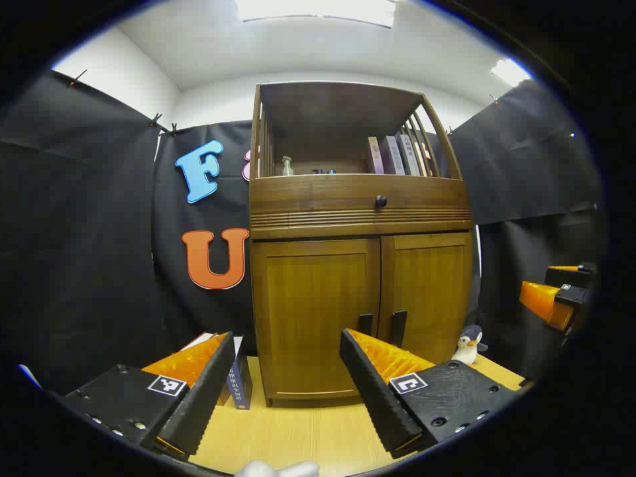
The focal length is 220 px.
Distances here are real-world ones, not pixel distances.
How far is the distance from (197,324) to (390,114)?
129.2cm

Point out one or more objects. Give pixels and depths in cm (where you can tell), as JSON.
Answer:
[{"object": "penguin plush", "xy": [469, 344]}, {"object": "wooden shoe cabinet", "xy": [360, 211], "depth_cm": 43.2}, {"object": "bottle", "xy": [286, 166], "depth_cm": 73.8}]

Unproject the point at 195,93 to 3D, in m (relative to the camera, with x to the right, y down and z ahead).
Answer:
(-0.915, -1.337, 1.093)

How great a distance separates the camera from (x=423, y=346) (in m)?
0.434

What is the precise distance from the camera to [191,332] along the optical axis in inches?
31.05

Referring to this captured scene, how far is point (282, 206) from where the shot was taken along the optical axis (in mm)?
423

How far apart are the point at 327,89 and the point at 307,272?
61.6cm

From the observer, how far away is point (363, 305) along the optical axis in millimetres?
425

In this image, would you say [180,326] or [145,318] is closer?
[145,318]

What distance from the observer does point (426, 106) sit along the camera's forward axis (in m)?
0.499

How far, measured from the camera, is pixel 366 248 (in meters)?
0.431

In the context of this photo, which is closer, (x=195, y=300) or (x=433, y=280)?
(x=433, y=280)

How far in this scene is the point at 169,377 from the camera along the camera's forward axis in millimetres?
62

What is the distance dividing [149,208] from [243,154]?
523 mm

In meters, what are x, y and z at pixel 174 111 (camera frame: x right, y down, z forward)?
(-1.038, -1.118, 1.048)

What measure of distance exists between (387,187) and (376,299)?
27.6 cm

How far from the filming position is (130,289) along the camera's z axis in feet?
1.851

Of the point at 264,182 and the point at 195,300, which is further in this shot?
the point at 195,300
